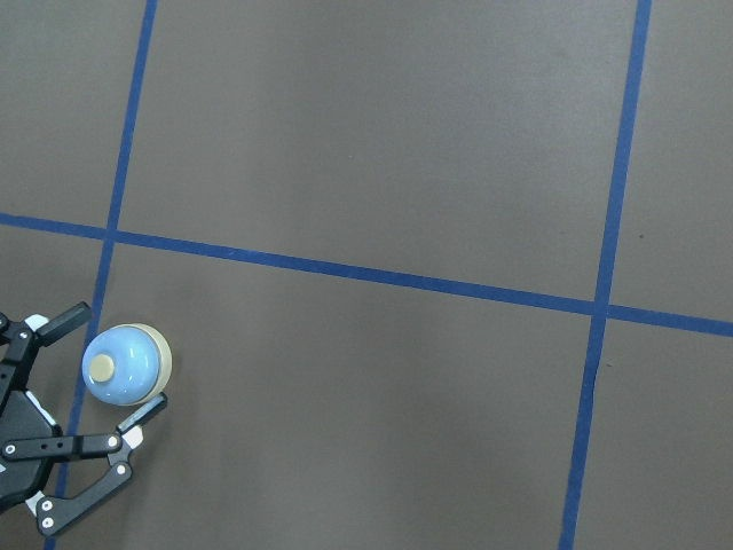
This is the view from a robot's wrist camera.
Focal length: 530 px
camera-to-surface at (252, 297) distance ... 42.2 centimetres
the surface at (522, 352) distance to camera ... 38.9 centimetres
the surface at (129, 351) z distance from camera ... 39.4 centimetres
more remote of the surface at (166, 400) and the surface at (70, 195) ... the surface at (70, 195)
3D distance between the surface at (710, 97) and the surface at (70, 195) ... 51.3 centimetres
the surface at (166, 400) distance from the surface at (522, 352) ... 26.5 centimetres
